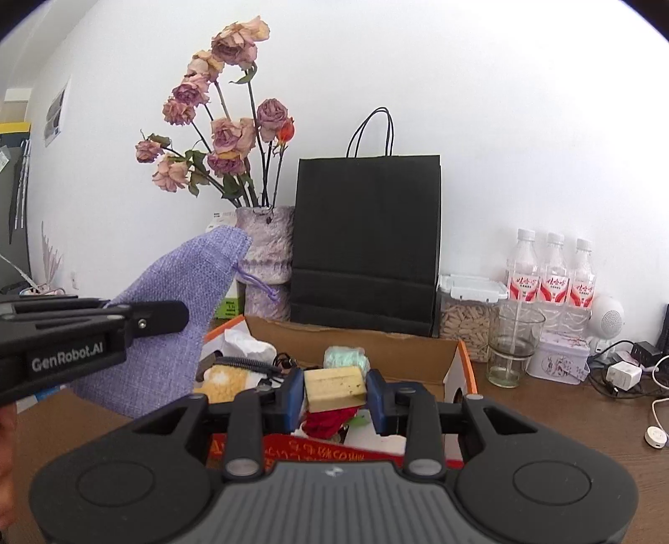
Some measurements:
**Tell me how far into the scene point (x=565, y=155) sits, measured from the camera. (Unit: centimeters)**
41.8 centimeters.

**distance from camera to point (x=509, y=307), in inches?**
16.8 inches.

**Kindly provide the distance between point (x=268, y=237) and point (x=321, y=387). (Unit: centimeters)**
46.1 centimeters.

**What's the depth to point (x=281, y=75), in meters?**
0.576 meters.

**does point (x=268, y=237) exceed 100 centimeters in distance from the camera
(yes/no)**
No.

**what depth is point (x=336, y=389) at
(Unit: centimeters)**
13.9 centimeters.

